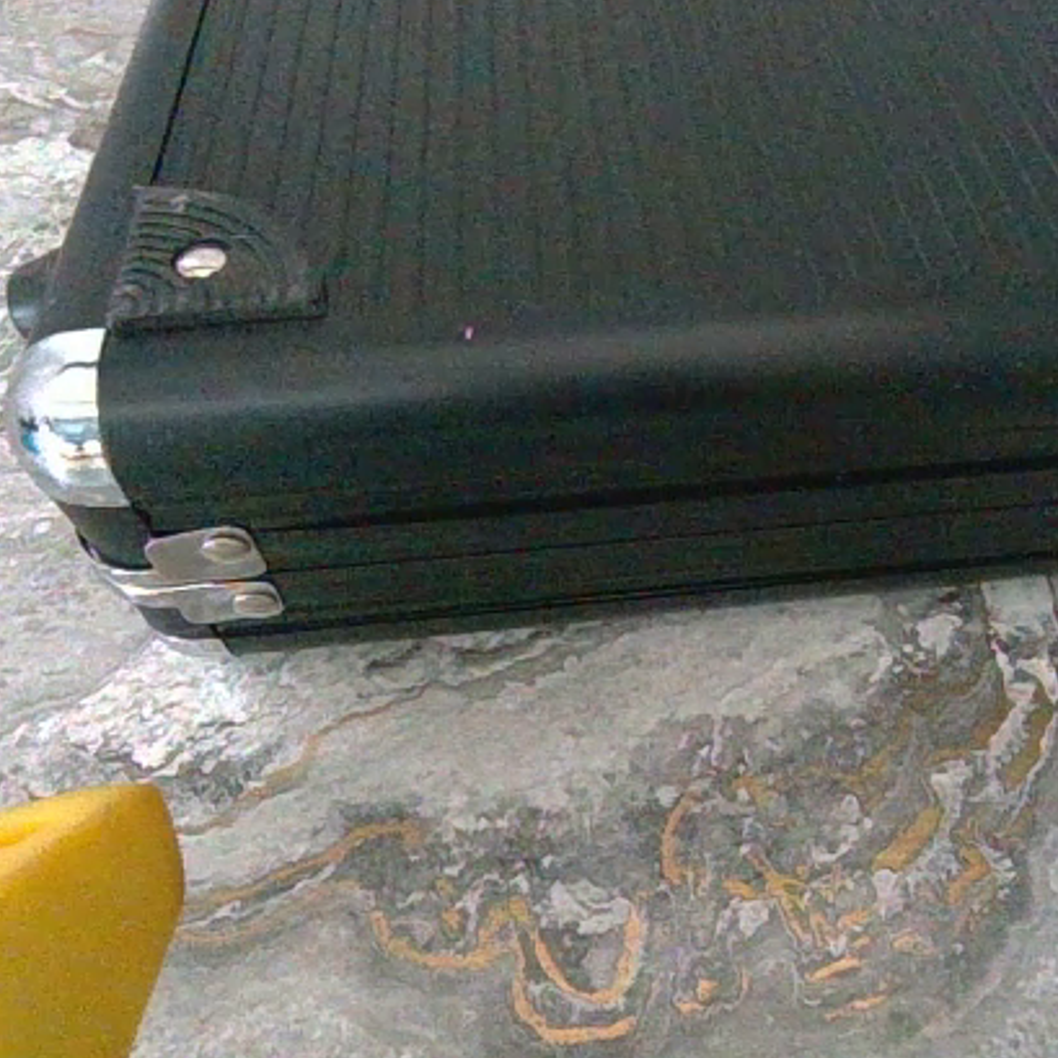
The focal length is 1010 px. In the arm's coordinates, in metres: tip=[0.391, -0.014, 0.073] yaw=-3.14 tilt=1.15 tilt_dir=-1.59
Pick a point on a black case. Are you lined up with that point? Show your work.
Black case: pixel (790, 159)
Where the gripper would land if it went straight down: (661, 980)
Error right in the picture: about 0.018 m
Error up in the picture: about 0.092 m
Picture right, in the arm's axes = (cos(yaw), sin(yaw)) = (cos(-3.14), sin(-3.14)) = (-1.000, -0.002)
Picture up, in the arm's axes = (-sin(yaw), cos(yaw)) = (0.002, -1.000)
Move = error right * picture right + error up * picture up = 0.018 * (-1.000, -0.002) + 0.092 * (0.002, -1.000) = (-0.018, -0.092) m
New position = tip + move = (0.391, -0.014) + (-0.018, -0.092) = (0.373, -0.106) m
Distance to move = sqrt((-0.018)^2 + (-0.092)^2) = 0.094 m
Lined up (within 0.02 m)? 0.094 >= 0.02, so no
